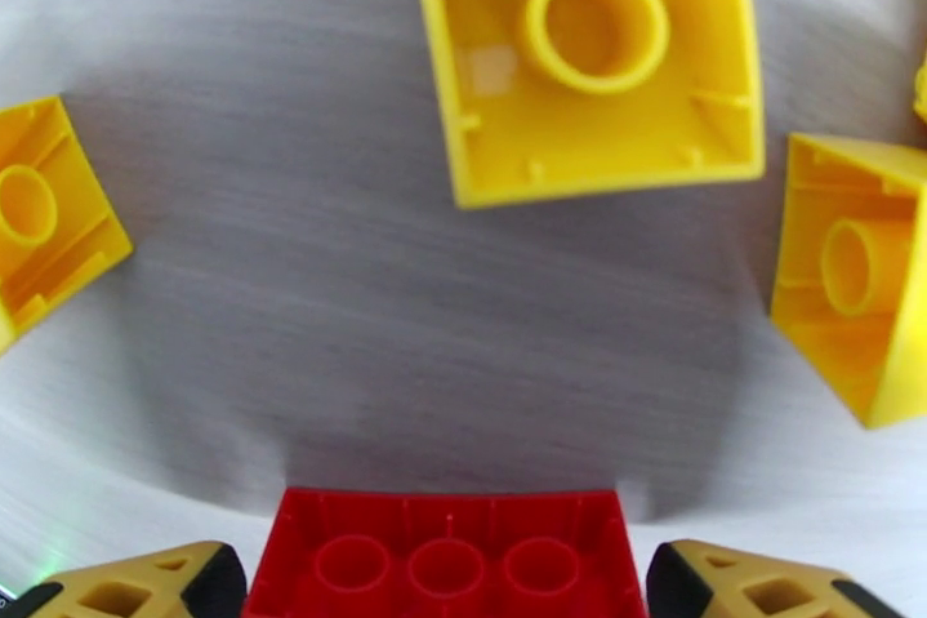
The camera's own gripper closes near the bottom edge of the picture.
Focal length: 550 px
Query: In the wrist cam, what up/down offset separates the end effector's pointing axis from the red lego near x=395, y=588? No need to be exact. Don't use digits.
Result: Up by one centimetre.
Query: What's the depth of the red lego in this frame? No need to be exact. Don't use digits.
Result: Eight centimetres.
